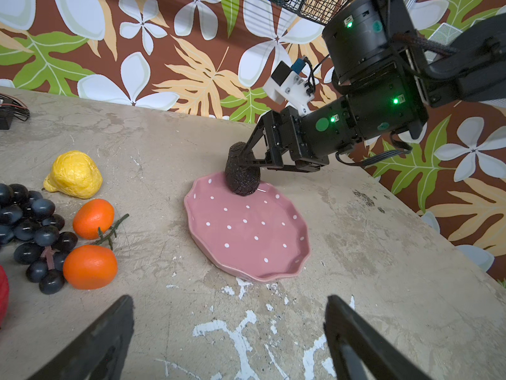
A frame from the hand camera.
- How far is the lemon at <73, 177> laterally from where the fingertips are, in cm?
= 17.8 to the left
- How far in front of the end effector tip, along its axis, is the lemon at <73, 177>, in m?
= 0.167
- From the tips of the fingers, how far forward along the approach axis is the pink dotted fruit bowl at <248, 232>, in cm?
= 19.0
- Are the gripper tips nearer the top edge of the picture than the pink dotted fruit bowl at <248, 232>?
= no
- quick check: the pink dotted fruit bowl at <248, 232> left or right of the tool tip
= right
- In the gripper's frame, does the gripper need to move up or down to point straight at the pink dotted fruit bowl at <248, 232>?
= down
